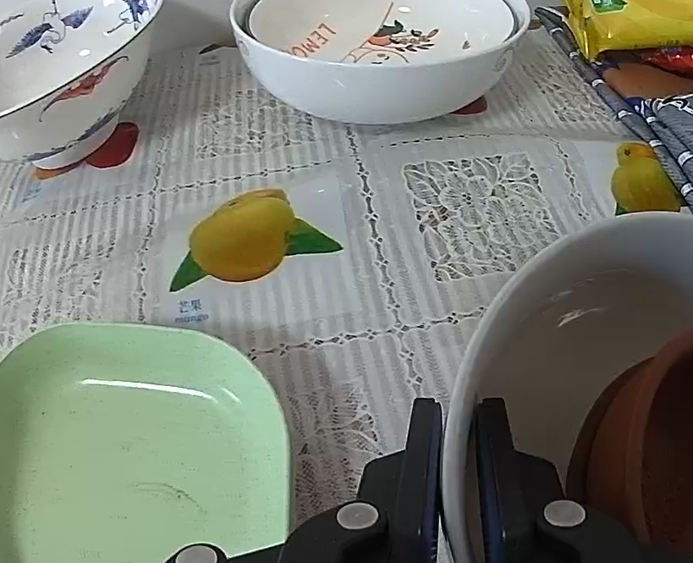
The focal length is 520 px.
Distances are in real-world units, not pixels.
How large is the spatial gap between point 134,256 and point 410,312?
148mm

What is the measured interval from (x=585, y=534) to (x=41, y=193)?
0.35 meters

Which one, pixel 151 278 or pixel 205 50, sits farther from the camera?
pixel 205 50

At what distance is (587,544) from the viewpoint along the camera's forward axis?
2.51 inches

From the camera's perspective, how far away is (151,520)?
0.589ft

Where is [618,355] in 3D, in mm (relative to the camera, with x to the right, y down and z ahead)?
(70, 20, 121)

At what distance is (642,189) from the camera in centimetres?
28.4

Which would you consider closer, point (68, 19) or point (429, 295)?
point (429, 295)

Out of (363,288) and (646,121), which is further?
(646,121)

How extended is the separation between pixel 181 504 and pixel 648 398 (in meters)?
0.17

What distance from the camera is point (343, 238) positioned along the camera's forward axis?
26.7 cm

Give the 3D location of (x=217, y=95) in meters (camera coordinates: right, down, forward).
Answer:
(-0.098, -0.132, 0.355)

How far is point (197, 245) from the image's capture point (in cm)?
26.0

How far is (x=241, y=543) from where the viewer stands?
17.4 cm

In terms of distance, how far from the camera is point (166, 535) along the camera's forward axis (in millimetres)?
176

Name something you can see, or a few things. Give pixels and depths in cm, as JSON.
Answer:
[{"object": "fruit-print tablecloth", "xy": [314, 165], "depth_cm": 30.0}]

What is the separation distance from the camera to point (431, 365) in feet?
0.74

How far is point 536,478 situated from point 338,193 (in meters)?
0.22
